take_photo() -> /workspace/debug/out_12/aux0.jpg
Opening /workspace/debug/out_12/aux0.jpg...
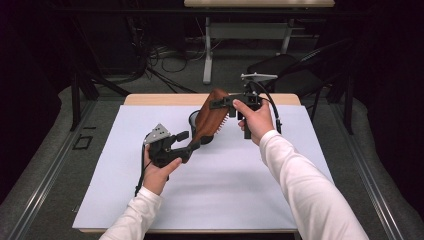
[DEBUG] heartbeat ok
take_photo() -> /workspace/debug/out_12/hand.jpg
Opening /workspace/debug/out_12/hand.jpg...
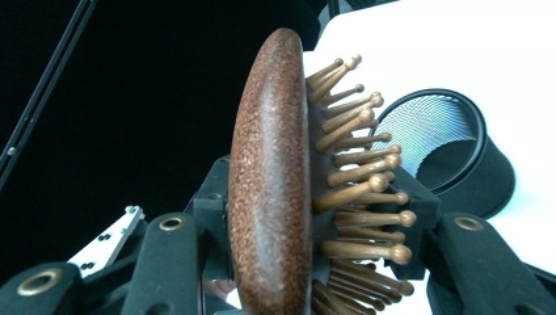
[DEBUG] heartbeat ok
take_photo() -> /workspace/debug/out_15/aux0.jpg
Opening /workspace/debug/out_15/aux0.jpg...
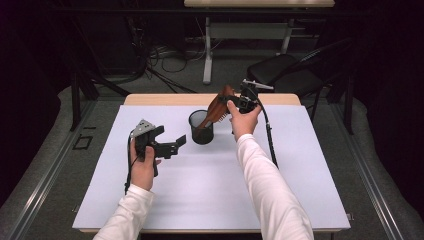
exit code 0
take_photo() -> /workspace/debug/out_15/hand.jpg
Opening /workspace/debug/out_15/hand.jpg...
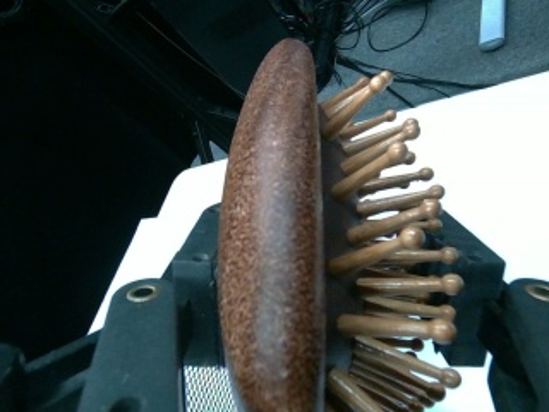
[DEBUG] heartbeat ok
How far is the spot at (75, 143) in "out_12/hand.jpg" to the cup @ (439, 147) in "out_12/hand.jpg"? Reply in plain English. The cup @ (439, 147) in "out_12/hand.jpg" lies at a distance from the spot at (75, 143) in "out_12/hand.jpg" of about 1136 mm.
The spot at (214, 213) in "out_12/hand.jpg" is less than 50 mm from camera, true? no
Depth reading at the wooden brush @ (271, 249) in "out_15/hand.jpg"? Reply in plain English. The estimated depth of the wooden brush @ (271, 249) in "out_15/hand.jpg" from the camera is 59 mm.
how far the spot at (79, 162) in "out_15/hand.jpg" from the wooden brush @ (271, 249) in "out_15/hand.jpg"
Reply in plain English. Straight-line distance, the spot at (79, 162) in "out_15/hand.jpg" to the wooden brush @ (271, 249) in "out_15/hand.jpg": 1361 mm.
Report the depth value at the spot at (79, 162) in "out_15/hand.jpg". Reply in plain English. The spot at (79, 162) in "out_15/hand.jpg" is at a depth of 1250 mm.
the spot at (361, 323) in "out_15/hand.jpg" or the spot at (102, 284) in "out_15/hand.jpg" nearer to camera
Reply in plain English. In the comparison between the spot at (361, 323) in "out_15/hand.jpg" and the spot at (102, 284) in "out_15/hand.jpg", the closer to the camera is the spot at (361, 323) in "out_15/hand.jpg".
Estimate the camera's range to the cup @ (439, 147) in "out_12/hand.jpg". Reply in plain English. The cup @ (439, 147) in "out_12/hand.jpg" appears at a camera distance of 292 mm.
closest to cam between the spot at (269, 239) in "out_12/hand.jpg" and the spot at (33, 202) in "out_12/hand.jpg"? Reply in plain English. Of the two, the spot at (269, 239) in "out_12/hand.jpg" and the spot at (33, 202) in "out_12/hand.jpg", the one nearest the camera is the spot at (269, 239) in "out_12/hand.jpg".
